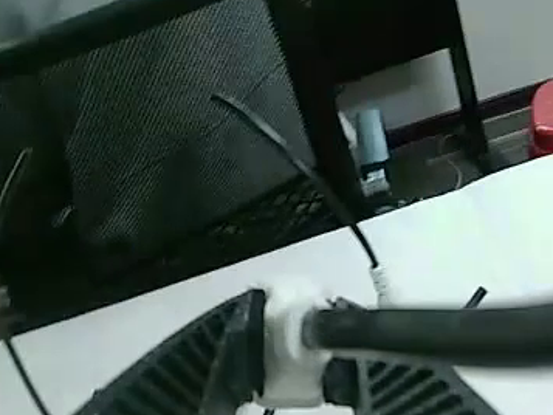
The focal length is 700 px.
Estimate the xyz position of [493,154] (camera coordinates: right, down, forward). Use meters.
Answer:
(0.560, -0.138, 1.773)

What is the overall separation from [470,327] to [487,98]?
194.0 cm

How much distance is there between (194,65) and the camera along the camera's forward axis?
0.64 meters

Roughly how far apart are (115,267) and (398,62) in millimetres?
1137

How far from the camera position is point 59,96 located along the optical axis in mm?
642

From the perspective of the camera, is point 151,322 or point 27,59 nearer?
point 151,322

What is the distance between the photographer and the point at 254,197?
2.538 ft

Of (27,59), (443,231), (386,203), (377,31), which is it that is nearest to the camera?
(443,231)

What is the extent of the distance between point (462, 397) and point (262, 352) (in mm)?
42

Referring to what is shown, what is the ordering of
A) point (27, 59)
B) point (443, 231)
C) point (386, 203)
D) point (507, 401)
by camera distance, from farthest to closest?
point (386, 203) > point (27, 59) > point (443, 231) > point (507, 401)

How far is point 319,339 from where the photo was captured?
0.367 ft

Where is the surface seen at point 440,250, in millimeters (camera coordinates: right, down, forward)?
(101, 26, 424)

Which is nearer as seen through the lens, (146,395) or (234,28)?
(146,395)

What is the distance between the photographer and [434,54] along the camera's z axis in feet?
6.08

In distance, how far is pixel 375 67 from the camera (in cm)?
174.8

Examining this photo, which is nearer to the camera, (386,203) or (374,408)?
(374,408)

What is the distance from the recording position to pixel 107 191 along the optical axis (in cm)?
74.1

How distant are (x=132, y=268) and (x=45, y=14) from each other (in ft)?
0.94

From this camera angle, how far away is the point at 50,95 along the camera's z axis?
0.64 m

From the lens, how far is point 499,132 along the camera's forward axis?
1876mm

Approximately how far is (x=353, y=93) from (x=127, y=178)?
1.27 meters

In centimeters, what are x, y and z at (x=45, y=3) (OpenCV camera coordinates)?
(-22.6, -20.0, 70.9)
